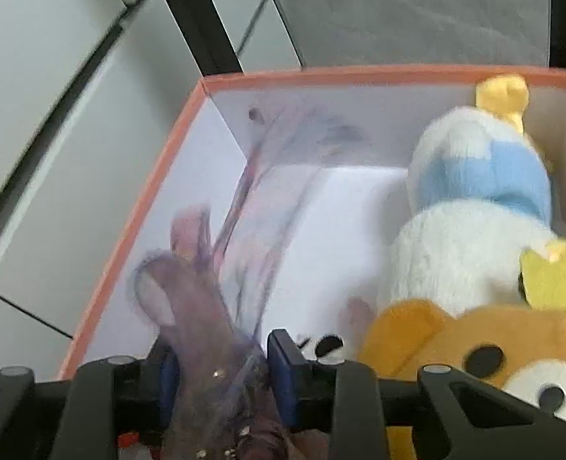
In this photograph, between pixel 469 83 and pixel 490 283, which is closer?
pixel 490 283

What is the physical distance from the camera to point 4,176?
1.272 feet

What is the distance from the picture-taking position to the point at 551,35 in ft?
0.893

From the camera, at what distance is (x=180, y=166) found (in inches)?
14.25

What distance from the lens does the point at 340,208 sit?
0.383m

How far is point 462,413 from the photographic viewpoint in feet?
0.247

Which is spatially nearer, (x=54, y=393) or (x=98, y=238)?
(x=54, y=393)

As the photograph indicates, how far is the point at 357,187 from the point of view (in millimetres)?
391

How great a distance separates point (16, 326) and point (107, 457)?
41.5cm

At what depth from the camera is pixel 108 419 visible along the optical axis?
7.1 cm

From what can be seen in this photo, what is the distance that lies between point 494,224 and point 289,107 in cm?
20.9

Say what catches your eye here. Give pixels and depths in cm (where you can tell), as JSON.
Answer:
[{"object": "pouch", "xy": [212, 331]}, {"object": "box", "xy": [142, 207]}, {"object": "white plush", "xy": [466, 225], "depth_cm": 22.1}, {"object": "bear", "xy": [512, 368]}]

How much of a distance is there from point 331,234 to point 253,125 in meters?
0.114

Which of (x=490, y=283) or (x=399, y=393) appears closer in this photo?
(x=399, y=393)

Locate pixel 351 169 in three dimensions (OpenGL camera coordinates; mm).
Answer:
(57, 49, -401)

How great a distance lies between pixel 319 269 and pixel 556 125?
0.201 meters

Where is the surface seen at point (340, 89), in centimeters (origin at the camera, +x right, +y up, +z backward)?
(4.4, 10.3, -35.2)

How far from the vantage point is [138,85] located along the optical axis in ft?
1.740
